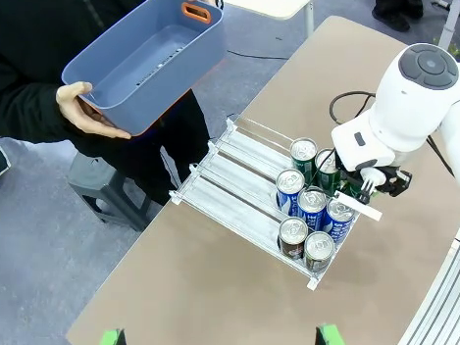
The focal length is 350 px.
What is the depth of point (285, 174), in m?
0.634
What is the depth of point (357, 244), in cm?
70.2
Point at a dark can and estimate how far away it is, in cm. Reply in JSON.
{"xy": [293, 228], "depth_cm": 61.2}
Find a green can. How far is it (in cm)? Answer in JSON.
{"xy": [302, 148], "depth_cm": 64.0}
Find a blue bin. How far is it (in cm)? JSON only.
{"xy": [145, 62], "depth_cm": 65.0}
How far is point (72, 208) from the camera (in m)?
1.955
